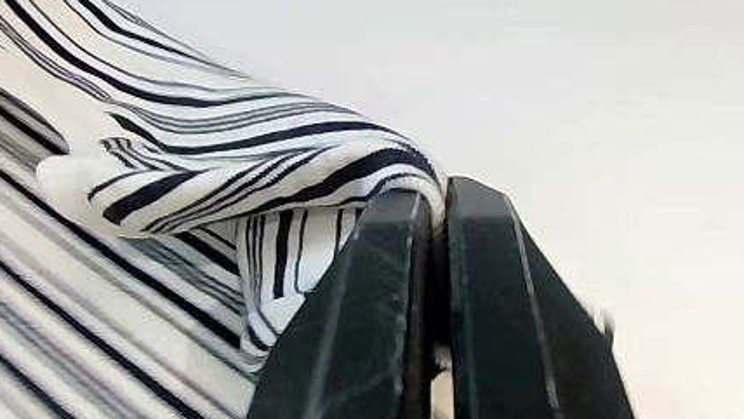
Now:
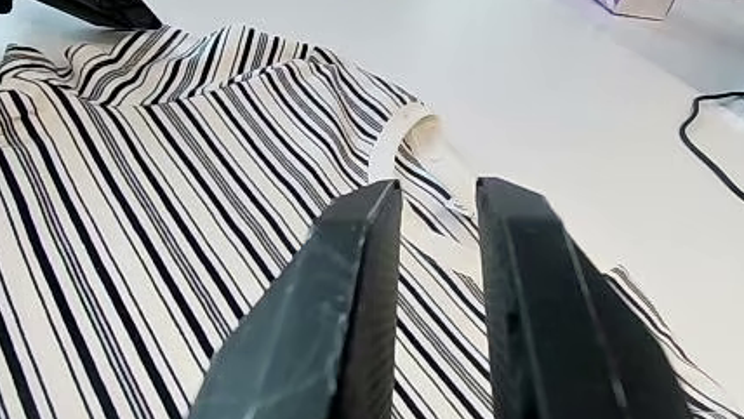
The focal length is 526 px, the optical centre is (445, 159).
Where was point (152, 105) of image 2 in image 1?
out of view
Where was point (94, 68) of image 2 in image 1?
out of view
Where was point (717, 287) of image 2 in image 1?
[636, 48]
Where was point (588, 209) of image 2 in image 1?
out of view
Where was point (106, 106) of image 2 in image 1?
out of view
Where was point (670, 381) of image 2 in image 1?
on the gripper
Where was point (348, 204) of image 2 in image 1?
on the gripper
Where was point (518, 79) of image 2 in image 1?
out of view
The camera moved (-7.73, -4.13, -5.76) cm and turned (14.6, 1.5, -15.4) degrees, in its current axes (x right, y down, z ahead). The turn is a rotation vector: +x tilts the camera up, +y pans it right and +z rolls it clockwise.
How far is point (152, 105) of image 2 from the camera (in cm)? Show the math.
Match in image 1: out of view, so can't triangulate
Depth by eye ≈ 29.9 cm
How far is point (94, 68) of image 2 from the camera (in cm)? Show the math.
Match in image 1: out of view, so can't triangulate
Depth by eye ≈ 30.2 cm
